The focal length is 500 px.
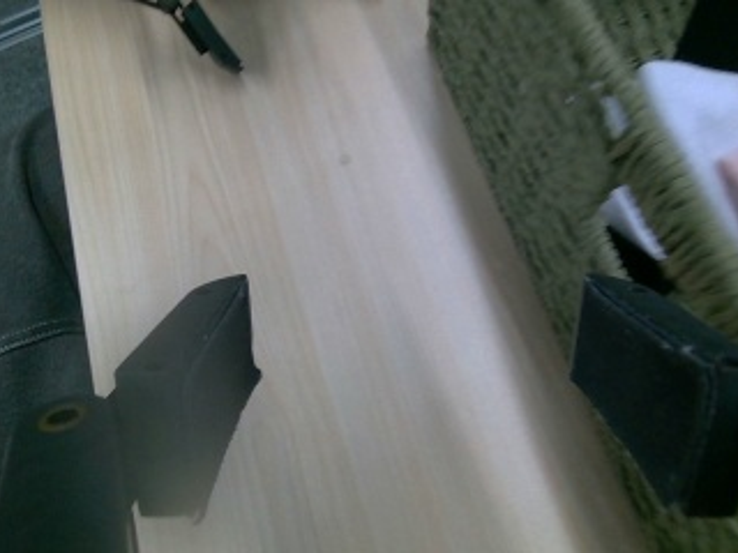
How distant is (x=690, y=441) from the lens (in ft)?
0.226

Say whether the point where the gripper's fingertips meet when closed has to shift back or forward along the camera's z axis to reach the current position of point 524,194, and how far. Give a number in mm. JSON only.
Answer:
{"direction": "forward", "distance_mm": 88}

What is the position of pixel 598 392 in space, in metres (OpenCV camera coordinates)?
(0.042, 0.021, 0.091)

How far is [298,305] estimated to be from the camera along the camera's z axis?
23.7 cm

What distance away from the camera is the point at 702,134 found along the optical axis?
7.58 inches

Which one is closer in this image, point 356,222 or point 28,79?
point 356,222

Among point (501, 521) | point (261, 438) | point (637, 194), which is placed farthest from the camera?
point (261, 438)

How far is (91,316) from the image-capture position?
24.8 cm

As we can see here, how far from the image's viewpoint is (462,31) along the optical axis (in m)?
0.213

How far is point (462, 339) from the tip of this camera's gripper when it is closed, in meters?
0.117

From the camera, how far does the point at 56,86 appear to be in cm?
29.4

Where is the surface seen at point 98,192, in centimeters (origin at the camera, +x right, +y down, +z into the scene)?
(-14.6, -4.5, 26.8)

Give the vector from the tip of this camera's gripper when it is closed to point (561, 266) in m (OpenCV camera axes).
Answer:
(0.063, -0.010, 0.074)

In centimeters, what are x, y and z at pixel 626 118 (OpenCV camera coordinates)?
(6.2, -3.8, 12.1)

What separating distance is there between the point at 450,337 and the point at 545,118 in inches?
4.01

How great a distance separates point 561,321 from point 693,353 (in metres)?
0.141

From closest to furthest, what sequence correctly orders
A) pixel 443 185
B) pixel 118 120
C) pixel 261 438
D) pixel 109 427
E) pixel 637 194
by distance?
pixel 109 427, pixel 637 194, pixel 261 438, pixel 443 185, pixel 118 120

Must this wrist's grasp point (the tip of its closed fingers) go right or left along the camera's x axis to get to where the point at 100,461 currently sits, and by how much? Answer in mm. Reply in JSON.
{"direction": "left", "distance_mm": 40}

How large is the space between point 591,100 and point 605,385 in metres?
0.080

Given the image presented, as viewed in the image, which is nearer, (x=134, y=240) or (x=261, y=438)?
(x=261, y=438)

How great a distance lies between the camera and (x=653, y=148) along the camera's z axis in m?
0.116

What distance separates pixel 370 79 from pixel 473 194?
88 millimetres

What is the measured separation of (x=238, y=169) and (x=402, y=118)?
0.089m

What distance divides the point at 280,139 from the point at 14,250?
8.42 inches

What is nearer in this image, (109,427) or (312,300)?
(109,427)

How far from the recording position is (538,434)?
0.679ft

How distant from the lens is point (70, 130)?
0.283 metres
